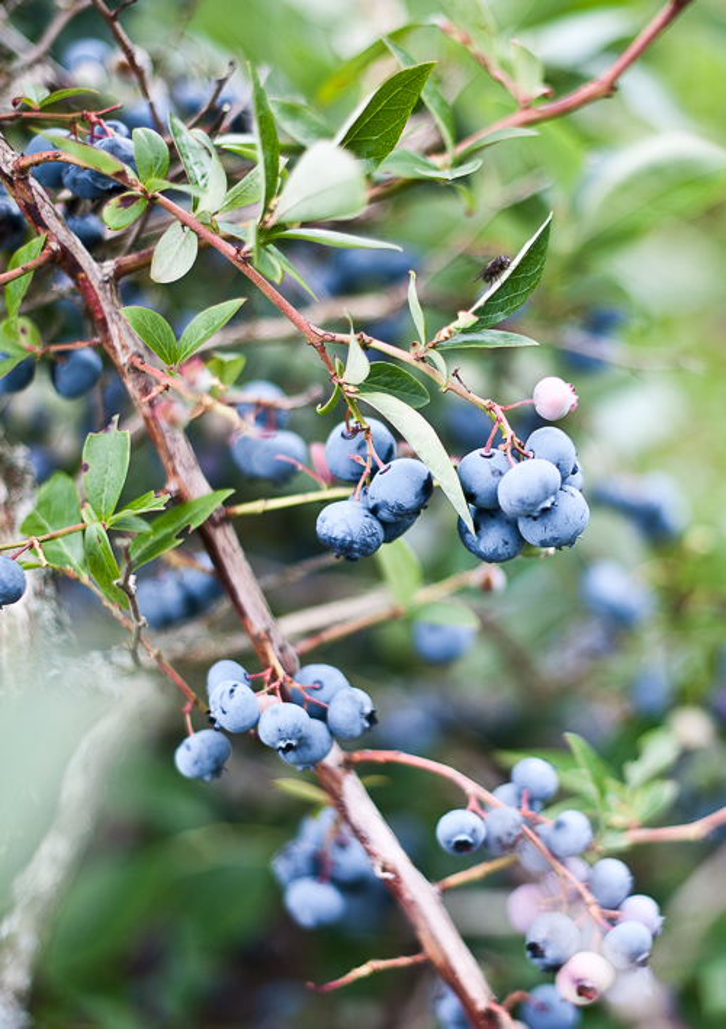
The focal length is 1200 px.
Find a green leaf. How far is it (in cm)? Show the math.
Position in the image: (264, 141)
Endpoints: (250, 64), (262, 219)
Size in the image = √((262 - 250)² + (219 - 64)²) = 155 px
Actual size ≈ 3.0 cm
Depth = focal length × actual size / size in the image = 1200 × 3.0 / 155 = 23.2 cm
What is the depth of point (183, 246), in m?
0.246
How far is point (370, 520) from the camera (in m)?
0.241
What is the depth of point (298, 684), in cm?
25.5
